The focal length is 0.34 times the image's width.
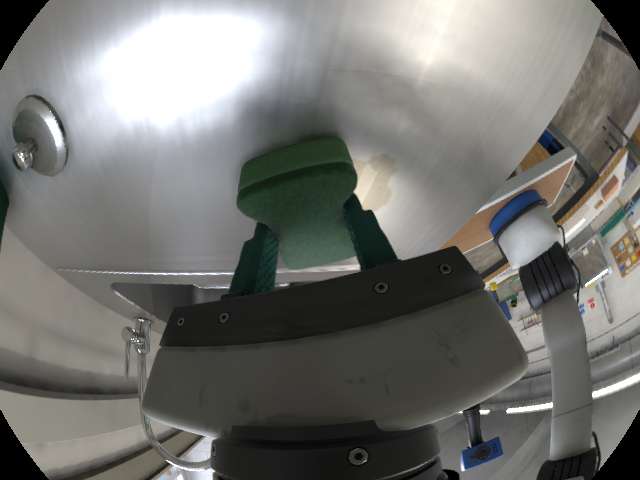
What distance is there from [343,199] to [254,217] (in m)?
0.050

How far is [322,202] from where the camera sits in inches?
4.52

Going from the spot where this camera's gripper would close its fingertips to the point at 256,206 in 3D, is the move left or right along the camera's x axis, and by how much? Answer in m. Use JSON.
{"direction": "left", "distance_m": 0.025}

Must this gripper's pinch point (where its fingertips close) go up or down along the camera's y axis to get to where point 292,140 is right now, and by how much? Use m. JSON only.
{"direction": "up", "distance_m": 0.038}

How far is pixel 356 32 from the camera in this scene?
0.065 m

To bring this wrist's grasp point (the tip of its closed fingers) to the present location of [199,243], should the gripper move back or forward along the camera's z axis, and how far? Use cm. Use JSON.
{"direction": "forward", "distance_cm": 2.7}

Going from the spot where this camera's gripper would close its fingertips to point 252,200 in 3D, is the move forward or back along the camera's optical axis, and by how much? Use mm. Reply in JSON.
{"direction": "back", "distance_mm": 46}

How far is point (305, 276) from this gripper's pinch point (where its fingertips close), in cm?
13.3

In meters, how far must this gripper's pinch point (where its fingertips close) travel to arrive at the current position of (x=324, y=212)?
0.031

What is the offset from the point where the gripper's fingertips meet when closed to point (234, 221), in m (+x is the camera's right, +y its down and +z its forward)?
(-0.060, 0.003, 0.012)

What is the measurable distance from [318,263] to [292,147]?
0.095m

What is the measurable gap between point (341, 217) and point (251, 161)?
63 millimetres

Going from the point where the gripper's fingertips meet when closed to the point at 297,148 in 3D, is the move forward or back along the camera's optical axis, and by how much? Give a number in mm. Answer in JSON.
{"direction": "back", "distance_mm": 41}

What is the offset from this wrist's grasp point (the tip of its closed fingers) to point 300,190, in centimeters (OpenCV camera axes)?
(-0.2, -0.7, -4.7)

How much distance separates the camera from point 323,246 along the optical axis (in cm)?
15.3

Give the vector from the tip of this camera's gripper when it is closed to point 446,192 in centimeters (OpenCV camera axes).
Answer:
(12.3, -2.6, 2.1)

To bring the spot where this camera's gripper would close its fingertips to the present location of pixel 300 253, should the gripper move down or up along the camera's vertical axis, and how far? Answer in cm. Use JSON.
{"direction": "down", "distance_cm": 2.7}

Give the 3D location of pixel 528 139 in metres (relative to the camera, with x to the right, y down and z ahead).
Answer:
(0.191, -0.092, 0.119)

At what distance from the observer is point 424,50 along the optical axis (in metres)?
0.071

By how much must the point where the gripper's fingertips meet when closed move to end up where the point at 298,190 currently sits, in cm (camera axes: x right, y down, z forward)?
(-0.3, -0.7, -4.7)
